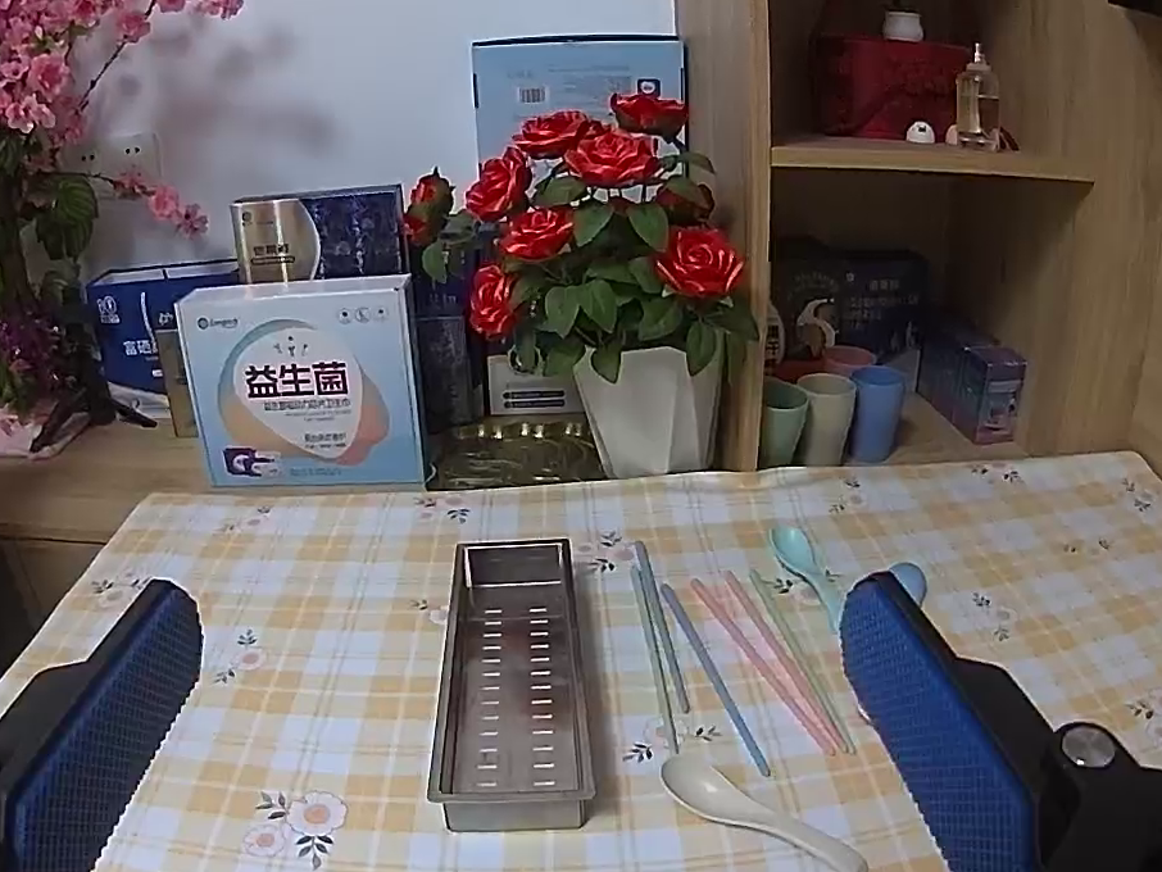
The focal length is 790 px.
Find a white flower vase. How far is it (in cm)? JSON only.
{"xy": [650, 419], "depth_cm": 80.7}
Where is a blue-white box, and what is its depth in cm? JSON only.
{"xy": [302, 373], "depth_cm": 87.9}
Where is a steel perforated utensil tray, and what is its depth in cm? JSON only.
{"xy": [516, 691], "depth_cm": 54.5}
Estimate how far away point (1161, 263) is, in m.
0.71
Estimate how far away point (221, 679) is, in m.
0.56
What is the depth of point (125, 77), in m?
1.05
